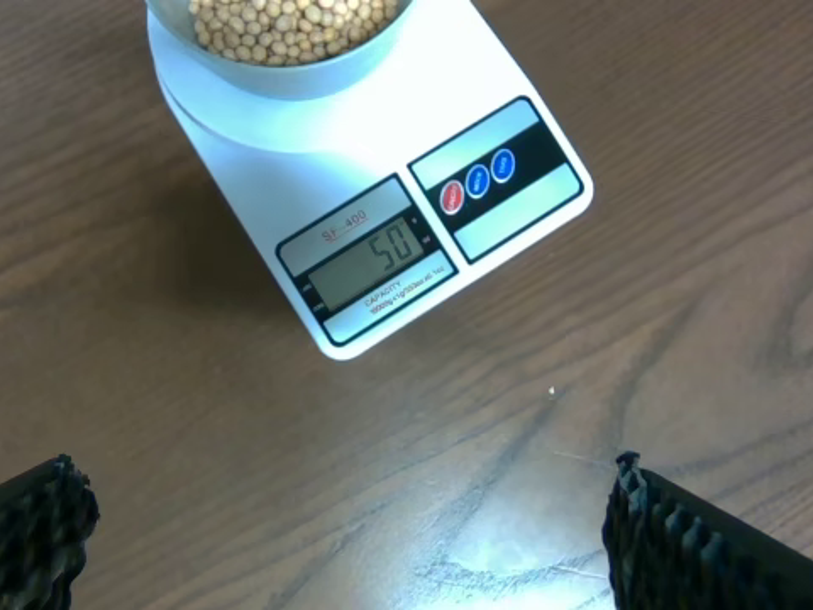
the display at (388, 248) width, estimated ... 2.0 cm
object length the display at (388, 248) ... 5.1 cm
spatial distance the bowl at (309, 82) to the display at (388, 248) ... 8.0 cm
